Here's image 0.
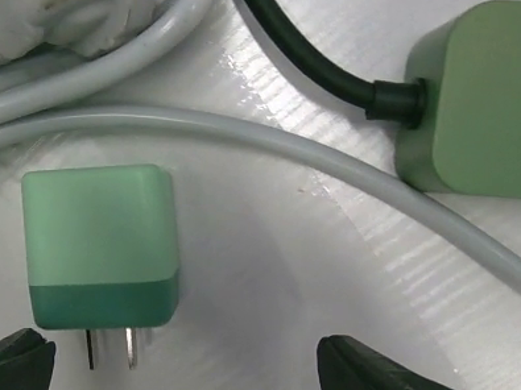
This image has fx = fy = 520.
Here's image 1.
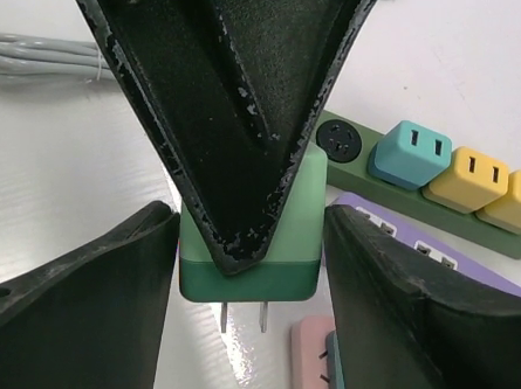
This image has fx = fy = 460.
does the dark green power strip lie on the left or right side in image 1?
Right
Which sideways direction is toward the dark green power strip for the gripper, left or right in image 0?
Right
